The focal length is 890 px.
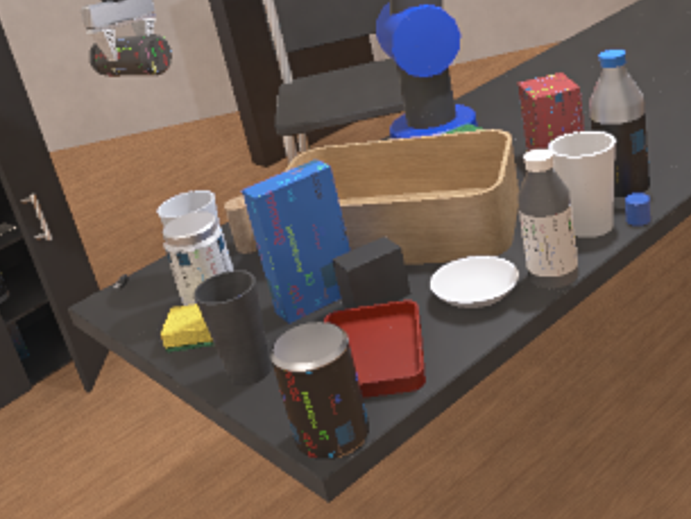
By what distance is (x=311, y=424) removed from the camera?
827 millimetres

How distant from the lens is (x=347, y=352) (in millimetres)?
818

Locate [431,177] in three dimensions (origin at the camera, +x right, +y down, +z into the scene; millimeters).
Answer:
(125, -119, 1297)

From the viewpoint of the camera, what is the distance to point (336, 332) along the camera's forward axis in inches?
32.77

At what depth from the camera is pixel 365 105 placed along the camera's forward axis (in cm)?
229.6

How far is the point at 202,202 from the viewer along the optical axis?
120.8cm

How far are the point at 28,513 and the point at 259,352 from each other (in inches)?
45.51

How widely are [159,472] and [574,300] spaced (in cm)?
116.5

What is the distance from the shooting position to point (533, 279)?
1038mm

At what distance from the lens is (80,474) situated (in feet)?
6.40

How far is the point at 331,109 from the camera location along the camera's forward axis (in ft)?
7.62

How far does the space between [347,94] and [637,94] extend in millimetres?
1382

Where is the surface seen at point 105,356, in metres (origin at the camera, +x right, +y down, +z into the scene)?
(-0.637, 0.258, 2.344)

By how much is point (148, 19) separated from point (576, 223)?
0.71 meters

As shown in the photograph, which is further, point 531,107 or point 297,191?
point 531,107
